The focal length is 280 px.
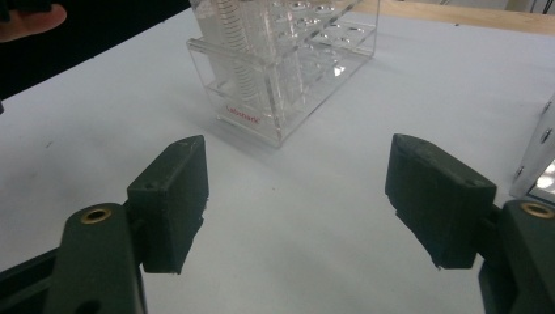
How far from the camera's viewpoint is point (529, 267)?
0.05 metres

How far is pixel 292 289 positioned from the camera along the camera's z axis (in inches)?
5.94

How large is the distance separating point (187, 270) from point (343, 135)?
0.14 meters

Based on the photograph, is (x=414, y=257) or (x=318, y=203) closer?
(x=414, y=257)

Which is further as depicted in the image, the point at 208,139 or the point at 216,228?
the point at 208,139

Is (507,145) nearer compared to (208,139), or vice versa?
(507,145)

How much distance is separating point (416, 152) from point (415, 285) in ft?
0.30

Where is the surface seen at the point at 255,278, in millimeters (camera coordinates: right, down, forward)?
(-12, 67, 158)

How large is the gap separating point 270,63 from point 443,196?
0.13m

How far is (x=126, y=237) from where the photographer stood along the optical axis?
0.06 m

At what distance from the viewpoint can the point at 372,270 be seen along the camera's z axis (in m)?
0.15

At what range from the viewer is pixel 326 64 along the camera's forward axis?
0.24 meters

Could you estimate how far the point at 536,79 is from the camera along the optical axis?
0.23 m

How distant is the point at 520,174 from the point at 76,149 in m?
0.34

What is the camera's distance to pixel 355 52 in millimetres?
293

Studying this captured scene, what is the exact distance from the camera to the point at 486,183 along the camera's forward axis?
7.0 centimetres

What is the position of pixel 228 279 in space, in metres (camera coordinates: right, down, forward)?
(-0.027, 0.069, 0.160)
